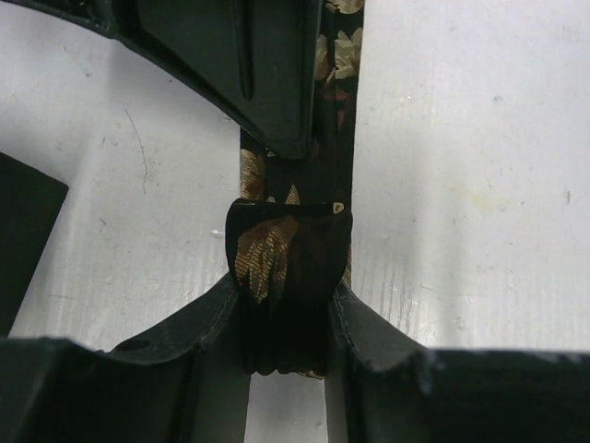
Prompt: Tell me the distance from the viewpoint to the small roll at pixel [283, 254].
Response: 111 millimetres

Prompt: Can you measure the spot at [172, 110] to the small roll at pixel [283, 254]?
Response: 111 millimetres

Prompt: What's the straight distance from the spot at [408, 229] over to the spot at [575, 87]?
Response: 114 millimetres

Prompt: Please give distance of the spot at [536, 161] from the spot at [384, 61].
Response: 88 millimetres

Prompt: Estimate the camera's range to the spot at [408, 229].
Response: 181 millimetres

Prompt: If I'm looking through this camera, how far away is the spot at [481, 319]?
Response: 175 millimetres

Prompt: How far away from the viewer does the spot at [172, 110] sit?
Response: 187 millimetres

Prompt: what is distance of the spot at [575, 87] to the camera
Response: 196 millimetres

